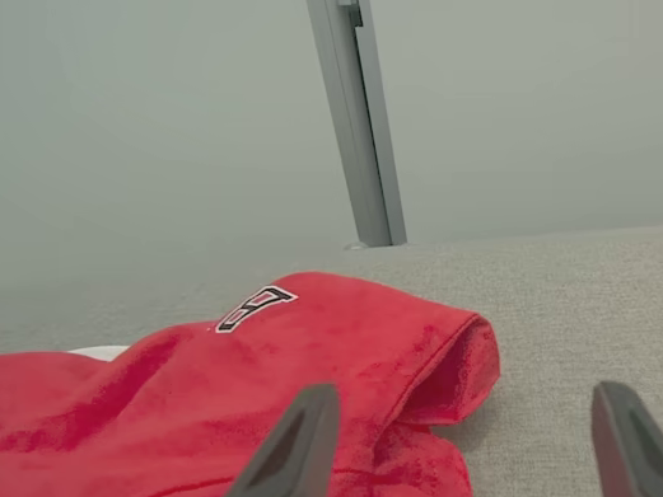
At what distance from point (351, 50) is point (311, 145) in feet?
0.353

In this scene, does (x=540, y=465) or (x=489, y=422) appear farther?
(x=489, y=422)

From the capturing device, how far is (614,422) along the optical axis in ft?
0.263

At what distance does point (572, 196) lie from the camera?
0.658 m

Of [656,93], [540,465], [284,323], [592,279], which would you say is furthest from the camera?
[656,93]

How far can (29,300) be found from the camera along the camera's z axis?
43.5cm

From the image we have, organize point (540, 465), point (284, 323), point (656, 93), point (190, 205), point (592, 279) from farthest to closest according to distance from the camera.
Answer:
point (190, 205) → point (656, 93) → point (592, 279) → point (284, 323) → point (540, 465)

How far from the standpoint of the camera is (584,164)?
0.641 meters

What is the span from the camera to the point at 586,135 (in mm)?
630

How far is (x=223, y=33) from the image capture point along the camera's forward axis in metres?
0.693

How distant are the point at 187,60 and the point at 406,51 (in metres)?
0.227

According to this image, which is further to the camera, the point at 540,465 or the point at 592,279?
the point at 592,279

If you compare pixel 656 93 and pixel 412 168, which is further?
pixel 412 168

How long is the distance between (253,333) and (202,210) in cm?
58.3

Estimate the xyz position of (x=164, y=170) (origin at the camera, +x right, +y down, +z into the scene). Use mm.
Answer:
(-182, -83, 770)

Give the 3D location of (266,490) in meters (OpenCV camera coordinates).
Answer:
(-0.009, 0.031, 0.080)

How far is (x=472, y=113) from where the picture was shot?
65.2 cm

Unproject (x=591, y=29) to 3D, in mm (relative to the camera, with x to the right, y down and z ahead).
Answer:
(243, -208, 591)

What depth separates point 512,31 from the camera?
0.611 meters

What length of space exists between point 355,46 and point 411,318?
0.528m

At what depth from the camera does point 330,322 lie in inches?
8.44

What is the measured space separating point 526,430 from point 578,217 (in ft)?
1.662

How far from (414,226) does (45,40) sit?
422 mm
